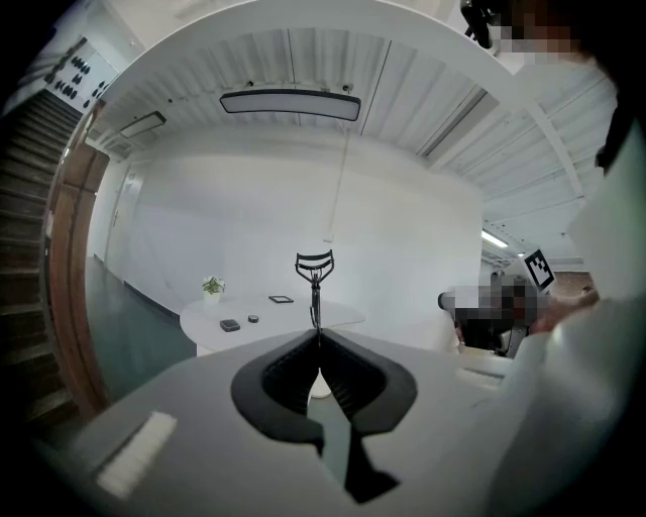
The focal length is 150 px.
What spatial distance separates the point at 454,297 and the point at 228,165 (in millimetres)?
2108

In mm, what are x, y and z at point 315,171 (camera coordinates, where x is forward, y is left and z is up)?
(1464, 59, 886)

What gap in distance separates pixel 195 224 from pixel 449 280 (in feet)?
9.69

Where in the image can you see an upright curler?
(314, 274)

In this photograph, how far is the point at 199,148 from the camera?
4.743 ft

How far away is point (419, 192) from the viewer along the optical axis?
1479 mm

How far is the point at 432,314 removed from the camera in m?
1.40

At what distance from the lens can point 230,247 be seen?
1411 millimetres

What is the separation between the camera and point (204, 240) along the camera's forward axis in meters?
1.41

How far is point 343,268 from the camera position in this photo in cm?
141.6

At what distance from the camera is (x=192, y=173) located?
143.5cm

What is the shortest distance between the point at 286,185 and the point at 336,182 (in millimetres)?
516

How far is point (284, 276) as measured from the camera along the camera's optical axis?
1.41m

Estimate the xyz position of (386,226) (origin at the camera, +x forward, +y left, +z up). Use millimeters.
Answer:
(1446, -652, 296)

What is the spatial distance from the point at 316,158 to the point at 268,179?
1.821ft
